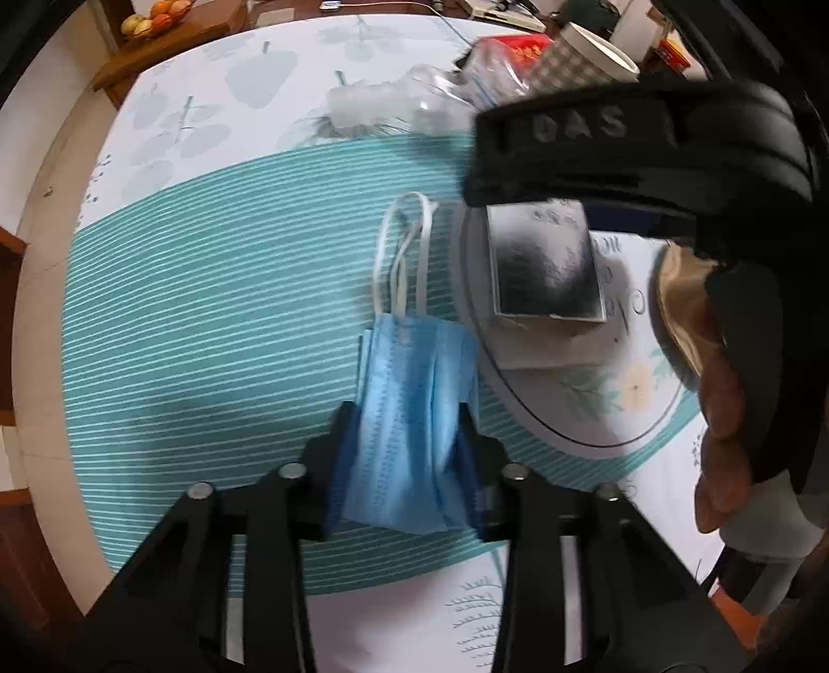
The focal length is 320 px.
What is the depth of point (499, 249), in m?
0.16
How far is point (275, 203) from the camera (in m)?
0.15
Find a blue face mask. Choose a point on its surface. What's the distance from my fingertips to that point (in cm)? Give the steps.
Where the fingertips would meet: at (406, 409), depth: about 13.1 cm
Blue face mask: at (418, 370), depth: about 11.8 cm
Forward = object depth - fingertip depth = 11.8 - 13.1 = -1.3 cm
Right of the fingertips: about 0.5 cm
Down from the fingertips: about -1.8 cm
Total distance = sqrt(forward^2 + right^2 + down^2) = sqrt((-1.3)^2 + 0.5^2 + (-1.8)^2) = 2.3 cm
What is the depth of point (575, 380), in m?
0.15
